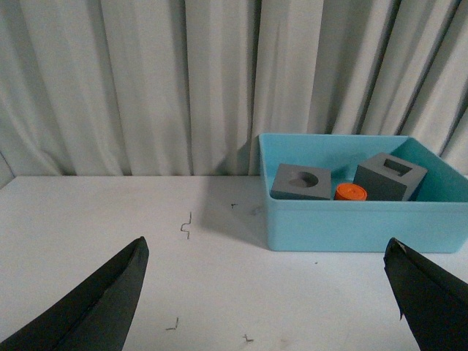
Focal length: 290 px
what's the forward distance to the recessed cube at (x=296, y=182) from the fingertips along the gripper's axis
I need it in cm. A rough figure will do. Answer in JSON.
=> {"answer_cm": 34}
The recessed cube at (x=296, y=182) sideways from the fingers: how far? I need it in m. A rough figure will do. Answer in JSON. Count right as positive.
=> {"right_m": 0.10}
